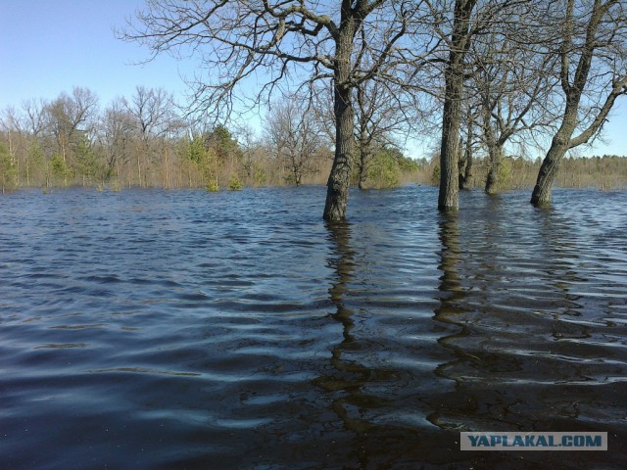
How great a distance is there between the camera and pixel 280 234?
10.1 metres

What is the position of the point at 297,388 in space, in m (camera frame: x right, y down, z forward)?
(-0.10, 0.94, 2.61)

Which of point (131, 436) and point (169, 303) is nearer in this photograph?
point (131, 436)

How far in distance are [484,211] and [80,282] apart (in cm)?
1356

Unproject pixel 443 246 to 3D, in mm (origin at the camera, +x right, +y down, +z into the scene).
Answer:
(2443, 212, 7980)

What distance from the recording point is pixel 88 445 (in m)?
2.08

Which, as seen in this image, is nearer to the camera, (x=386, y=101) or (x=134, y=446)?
(x=134, y=446)

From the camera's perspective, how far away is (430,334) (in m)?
3.45

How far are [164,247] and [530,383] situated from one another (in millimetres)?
7112

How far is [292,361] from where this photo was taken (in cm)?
300

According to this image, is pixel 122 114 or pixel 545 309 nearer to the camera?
pixel 545 309

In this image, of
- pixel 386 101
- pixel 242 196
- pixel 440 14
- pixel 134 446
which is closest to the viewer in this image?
pixel 134 446

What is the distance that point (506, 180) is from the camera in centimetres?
3325

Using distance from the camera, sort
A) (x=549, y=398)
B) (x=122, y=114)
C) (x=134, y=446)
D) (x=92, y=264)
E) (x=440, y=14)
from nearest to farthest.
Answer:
(x=134, y=446) < (x=549, y=398) < (x=92, y=264) < (x=440, y=14) < (x=122, y=114)

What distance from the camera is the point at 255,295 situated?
188 inches

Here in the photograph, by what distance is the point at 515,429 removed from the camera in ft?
7.04

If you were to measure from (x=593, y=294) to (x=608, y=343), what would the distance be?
62.3 inches

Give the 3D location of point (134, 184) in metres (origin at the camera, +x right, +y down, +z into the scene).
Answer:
(-22.90, -6.46, 54.31)

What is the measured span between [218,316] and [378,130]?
32376 millimetres

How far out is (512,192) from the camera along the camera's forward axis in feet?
95.7

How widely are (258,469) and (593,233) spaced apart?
10.0m

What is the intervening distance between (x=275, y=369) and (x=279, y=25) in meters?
9.58

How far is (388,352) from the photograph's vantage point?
313cm
